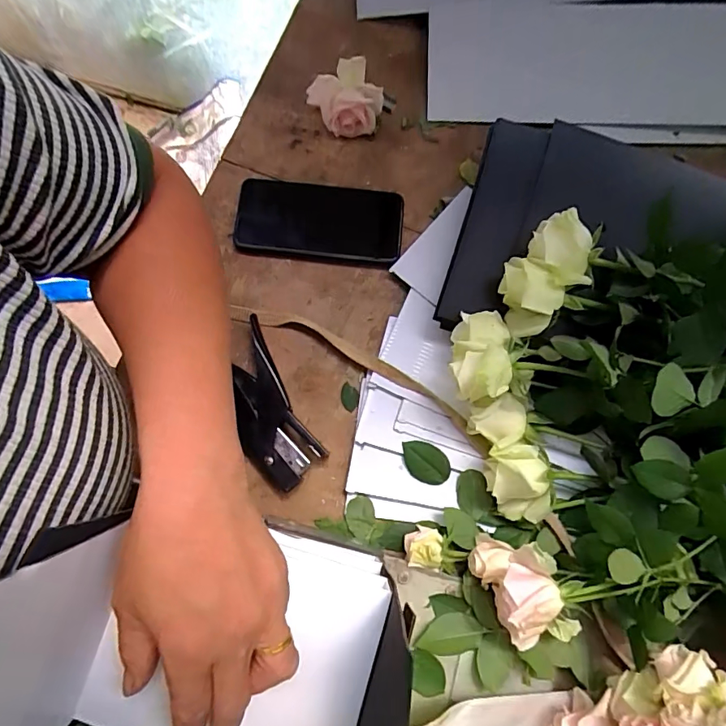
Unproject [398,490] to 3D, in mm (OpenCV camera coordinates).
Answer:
(31, 112, 412)

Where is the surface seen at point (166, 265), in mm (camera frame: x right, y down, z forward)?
(-118, -59, 284)

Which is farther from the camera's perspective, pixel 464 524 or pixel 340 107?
pixel 340 107

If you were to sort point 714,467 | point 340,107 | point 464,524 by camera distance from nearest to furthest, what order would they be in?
1. point 714,467
2. point 464,524
3. point 340,107

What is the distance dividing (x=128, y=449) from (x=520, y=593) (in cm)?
27.4

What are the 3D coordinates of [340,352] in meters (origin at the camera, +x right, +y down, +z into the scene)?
(-0.021, -0.009, 0.439)

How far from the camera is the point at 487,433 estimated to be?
386 millimetres

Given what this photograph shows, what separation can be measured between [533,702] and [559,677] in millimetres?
38

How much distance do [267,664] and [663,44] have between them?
0.722 meters

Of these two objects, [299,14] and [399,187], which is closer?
[399,187]

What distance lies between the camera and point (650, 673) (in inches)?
12.84

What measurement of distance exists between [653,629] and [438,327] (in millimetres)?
273

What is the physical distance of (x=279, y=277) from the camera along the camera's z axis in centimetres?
45.5

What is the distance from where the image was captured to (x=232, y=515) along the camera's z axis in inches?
9.47

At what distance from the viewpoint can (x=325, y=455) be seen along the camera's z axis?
0.402 metres

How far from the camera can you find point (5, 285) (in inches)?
7.69

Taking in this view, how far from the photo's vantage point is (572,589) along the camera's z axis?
1.084ft

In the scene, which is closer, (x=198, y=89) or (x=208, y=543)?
(x=208, y=543)

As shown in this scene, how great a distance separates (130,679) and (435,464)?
259 millimetres

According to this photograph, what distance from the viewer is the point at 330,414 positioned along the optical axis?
0.433m

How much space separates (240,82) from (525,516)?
4.582 ft

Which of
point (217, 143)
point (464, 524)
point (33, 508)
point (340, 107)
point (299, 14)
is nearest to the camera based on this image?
point (33, 508)

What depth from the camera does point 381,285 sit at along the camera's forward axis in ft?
1.510
